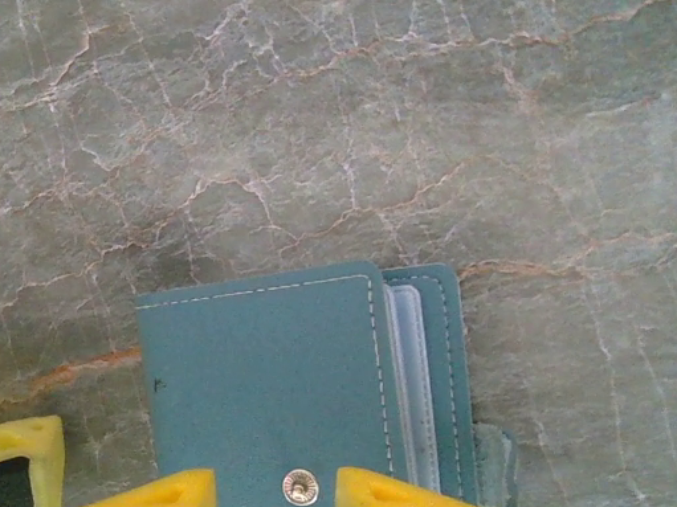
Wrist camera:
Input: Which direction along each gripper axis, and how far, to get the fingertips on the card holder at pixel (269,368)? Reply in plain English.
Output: Should be 0.2 cm to the left, 0.2 cm up and 3.7 cm forward.
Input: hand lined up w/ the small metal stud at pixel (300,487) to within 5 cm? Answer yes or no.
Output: yes
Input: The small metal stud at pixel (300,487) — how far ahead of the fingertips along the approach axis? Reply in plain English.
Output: About 2.4 cm.
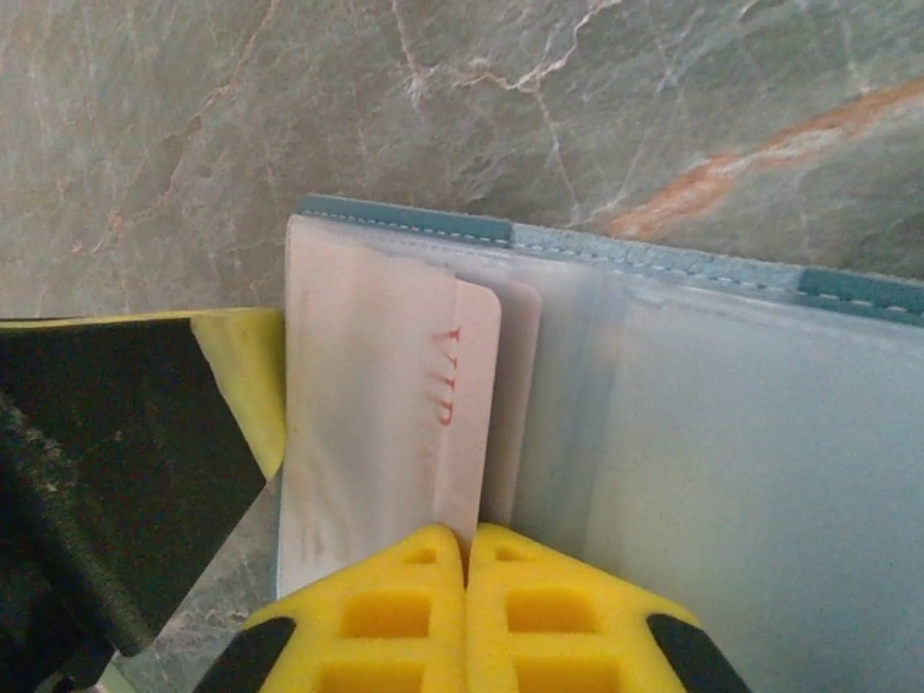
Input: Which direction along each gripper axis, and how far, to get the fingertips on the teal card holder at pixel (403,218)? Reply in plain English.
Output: Should be 1.3 cm to the left, 4.6 cm up and 4.1 cm forward.
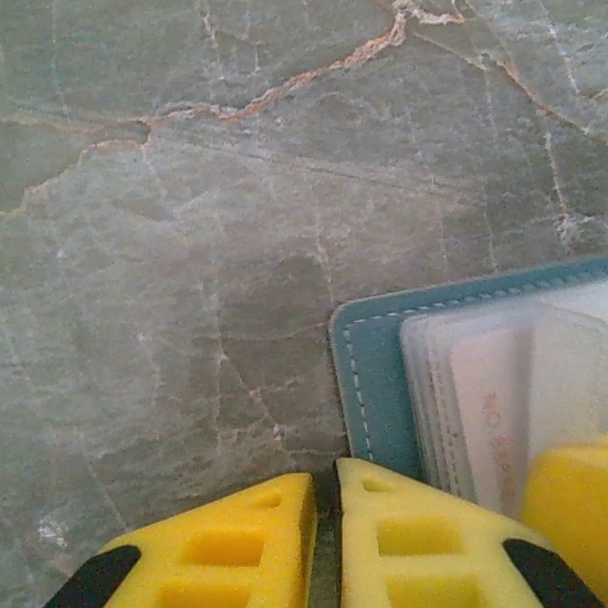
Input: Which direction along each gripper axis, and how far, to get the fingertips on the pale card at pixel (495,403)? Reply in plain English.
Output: Should be 3.1 cm to the right, 1.6 cm up and 0.5 cm forward.
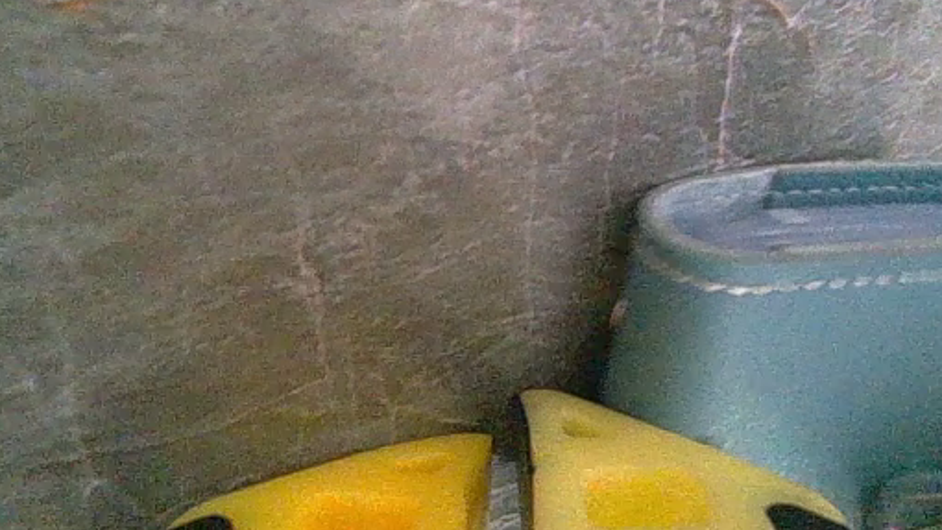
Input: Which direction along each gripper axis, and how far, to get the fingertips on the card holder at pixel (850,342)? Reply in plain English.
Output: Should be 3.9 cm to the right, 1.8 cm up and 0.4 cm back.
